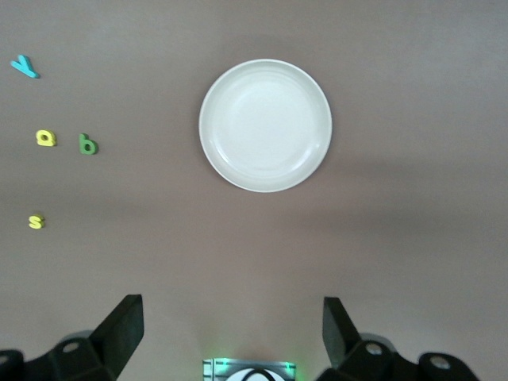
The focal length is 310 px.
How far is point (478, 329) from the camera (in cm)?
58.6
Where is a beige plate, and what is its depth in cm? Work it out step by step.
Position in the image: (265, 125)
Edge pixels: (198, 125), (332, 125)
Apparent span = 332 - 198 = 134 px
Actual span: about 20.0 cm
Distance = focal length * actual span / apparent span = 310 * 20.0 / 134 = 46.3 cm
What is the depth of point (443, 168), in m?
0.494
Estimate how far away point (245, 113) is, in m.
0.470
